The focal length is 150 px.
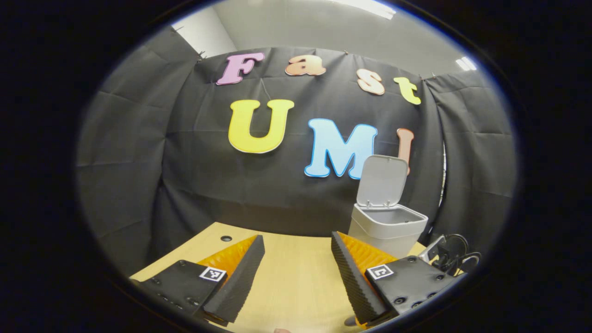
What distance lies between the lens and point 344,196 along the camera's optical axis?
2.261ft

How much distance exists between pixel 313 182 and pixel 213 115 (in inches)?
25.08

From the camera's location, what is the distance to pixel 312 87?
0.620m

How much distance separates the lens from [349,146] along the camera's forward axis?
64.2 cm

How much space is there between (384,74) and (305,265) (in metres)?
1.215

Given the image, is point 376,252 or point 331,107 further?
point 331,107

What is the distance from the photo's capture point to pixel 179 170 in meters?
0.650

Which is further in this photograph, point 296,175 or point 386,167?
point 296,175

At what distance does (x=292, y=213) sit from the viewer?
70.4cm

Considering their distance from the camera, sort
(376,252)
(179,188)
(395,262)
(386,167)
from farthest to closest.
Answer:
(179,188) > (386,167) > (376,252) > (395,262)

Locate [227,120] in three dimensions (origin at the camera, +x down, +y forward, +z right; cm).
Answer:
(-28.4, 63.8, -33.5)

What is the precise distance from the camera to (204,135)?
0.641 meters

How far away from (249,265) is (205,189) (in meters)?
0.734

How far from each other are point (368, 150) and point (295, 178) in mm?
382

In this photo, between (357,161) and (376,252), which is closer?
(376,252)

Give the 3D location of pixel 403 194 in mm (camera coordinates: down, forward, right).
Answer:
(140, 600, 545)

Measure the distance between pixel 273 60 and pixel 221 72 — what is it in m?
0.313

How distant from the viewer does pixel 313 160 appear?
644 millimetres

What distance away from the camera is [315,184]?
2.236 feet

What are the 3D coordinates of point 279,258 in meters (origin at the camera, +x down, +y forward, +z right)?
(0.418, 0.517, -0.067)

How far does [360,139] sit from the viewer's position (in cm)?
63.8

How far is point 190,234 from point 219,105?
880mm

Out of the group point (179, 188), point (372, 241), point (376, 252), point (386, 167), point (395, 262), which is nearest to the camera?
point (395, 262)
